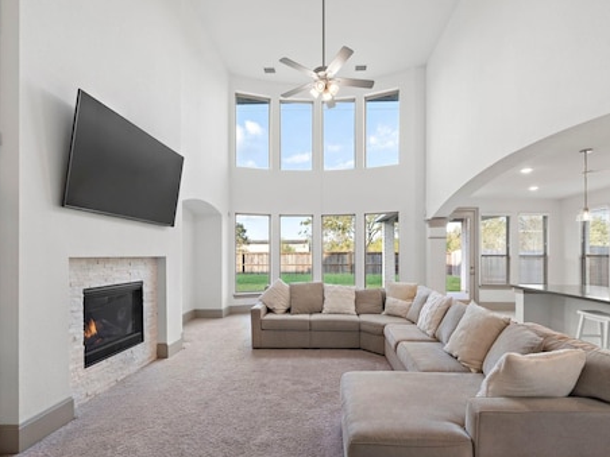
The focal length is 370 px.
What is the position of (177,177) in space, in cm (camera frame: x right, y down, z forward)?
(-153, -61, 464)

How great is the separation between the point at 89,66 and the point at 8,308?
80.7 inches

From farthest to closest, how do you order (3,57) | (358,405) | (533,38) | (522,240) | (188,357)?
(522,240) > (188,357) > (533,38) > (3,57) > (358,405)

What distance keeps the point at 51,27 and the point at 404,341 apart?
156 inches

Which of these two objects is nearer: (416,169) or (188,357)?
(188,357)

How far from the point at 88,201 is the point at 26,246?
2.04 ft

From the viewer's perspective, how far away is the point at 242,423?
9.08ft

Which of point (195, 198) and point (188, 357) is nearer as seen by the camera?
point (188, 357)

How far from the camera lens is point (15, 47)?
2.57 metres

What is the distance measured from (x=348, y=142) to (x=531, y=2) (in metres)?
4.90

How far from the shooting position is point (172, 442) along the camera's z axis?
2515mm

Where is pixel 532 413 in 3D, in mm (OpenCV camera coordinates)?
(1073, 872, 1661)

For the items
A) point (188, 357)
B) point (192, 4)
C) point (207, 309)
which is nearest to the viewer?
point (188, 357)

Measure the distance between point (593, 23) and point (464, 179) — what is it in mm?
2434

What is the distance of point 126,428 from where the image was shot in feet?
9.03

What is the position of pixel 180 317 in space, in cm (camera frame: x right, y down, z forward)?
(-167, 121, 503)

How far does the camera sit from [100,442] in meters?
2.54

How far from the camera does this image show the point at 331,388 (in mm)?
3461

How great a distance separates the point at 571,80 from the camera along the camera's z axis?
297cm

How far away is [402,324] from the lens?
4.62 meters

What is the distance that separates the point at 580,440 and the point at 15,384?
3259 mm

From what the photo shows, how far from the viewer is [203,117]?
21.5 ft

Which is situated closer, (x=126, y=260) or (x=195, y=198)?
(x=126, y=260)
